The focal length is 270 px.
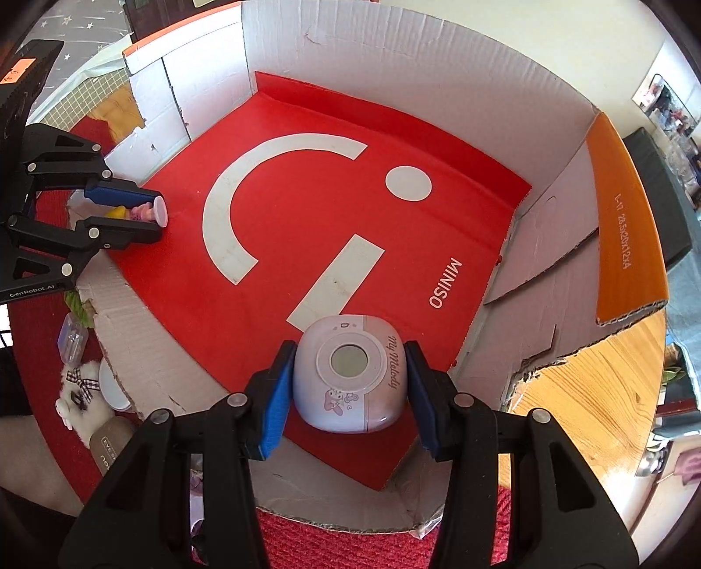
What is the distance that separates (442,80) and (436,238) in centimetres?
10.9

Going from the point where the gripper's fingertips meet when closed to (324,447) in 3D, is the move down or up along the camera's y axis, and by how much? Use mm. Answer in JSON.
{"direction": "down", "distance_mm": 50}

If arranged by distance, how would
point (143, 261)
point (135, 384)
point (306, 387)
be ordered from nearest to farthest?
point (306, 387)
point (135, 384)
point (143, 261)

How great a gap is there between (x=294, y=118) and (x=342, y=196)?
9.9 cm

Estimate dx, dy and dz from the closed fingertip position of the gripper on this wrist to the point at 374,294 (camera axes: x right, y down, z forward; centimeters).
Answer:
(1.3, -2.9, 2.0)

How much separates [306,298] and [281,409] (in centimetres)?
7.2

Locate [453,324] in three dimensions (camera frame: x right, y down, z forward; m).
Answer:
(0.059, 0.025, 0.144)

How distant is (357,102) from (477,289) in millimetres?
166

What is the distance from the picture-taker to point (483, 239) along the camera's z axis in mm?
163

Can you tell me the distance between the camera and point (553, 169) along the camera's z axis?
0.426 ft

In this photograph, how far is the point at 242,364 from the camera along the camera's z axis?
0.13 metres

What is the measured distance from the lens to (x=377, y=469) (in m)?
0.12

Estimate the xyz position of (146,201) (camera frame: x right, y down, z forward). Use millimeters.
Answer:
(-148, -58, 151)

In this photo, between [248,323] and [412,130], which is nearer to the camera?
[248,323]

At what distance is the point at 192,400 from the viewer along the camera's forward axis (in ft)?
0.40

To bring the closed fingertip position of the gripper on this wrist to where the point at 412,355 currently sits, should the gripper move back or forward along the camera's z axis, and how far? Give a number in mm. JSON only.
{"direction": "back", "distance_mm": 30}

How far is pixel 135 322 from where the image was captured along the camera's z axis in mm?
136

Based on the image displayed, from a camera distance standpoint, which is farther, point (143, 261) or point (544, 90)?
point (143, 261)

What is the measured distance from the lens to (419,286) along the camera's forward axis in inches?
5.95

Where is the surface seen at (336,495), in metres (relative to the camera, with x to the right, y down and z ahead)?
(-0.006, 0.112, 0.108)

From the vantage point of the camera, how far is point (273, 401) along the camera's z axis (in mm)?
76

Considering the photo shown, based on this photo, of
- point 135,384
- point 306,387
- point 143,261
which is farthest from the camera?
point 143,261

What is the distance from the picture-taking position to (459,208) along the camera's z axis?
17.0 cm

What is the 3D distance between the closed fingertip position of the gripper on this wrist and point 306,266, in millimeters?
57

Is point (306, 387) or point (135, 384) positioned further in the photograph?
point (135, 384)

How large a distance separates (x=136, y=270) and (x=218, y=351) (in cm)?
9.5

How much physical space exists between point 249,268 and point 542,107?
0.20 m
